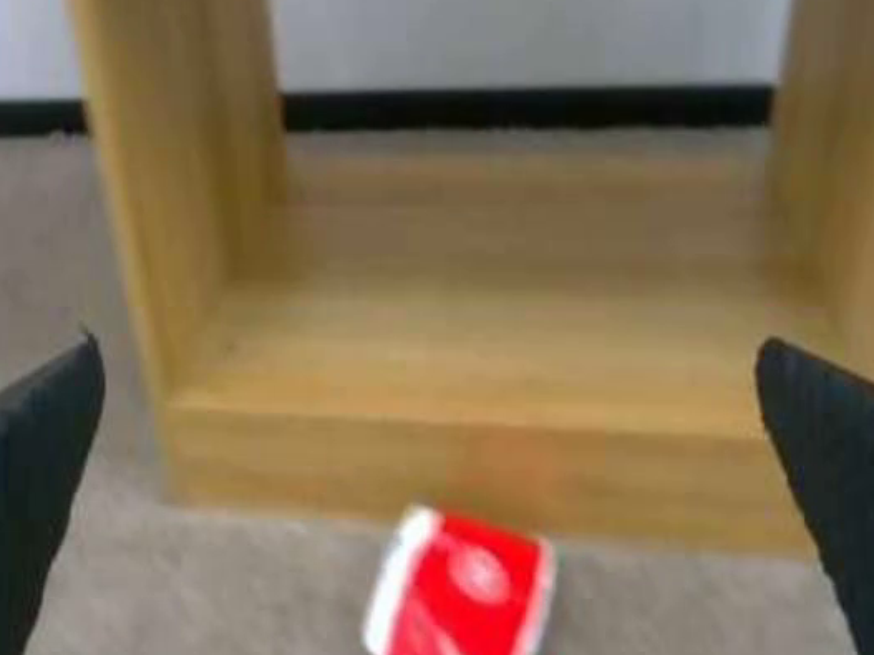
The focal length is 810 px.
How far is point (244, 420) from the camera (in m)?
0.695
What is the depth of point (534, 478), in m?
0.668
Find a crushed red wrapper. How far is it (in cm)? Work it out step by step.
Position in the image: (460, 616)
Edges: (370, 597), (540, 648)
Size in the image = sqrt((540 - 370)^2 + (648 - 597)^2) = 177 px
Actual size: about 12.7 cm
Distance = focal length * actual size / size in the image = 810 * 12.7 / 177 = 58.1 cm
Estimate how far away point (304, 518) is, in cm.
73.1
